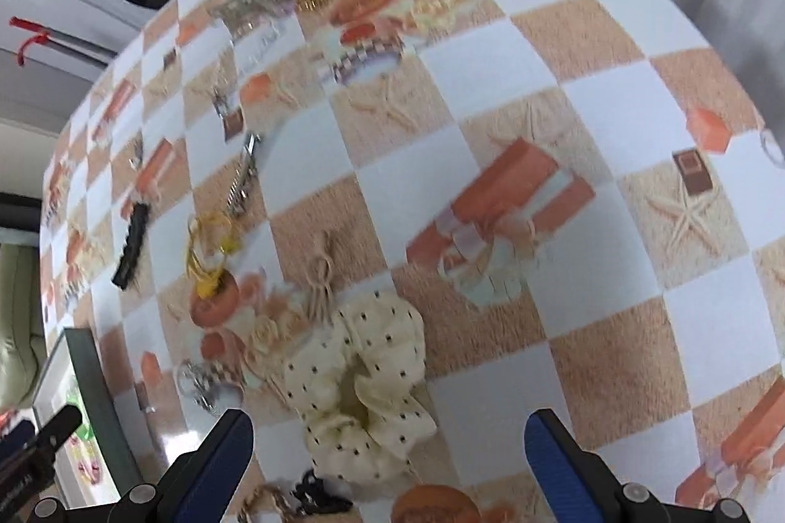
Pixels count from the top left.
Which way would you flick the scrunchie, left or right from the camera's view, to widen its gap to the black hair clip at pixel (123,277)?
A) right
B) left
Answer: A
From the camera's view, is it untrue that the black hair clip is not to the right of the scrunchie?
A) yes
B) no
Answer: B
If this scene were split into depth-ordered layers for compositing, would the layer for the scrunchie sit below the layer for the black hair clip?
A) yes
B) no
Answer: B
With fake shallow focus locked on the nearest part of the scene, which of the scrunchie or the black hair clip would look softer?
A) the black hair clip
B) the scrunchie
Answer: A
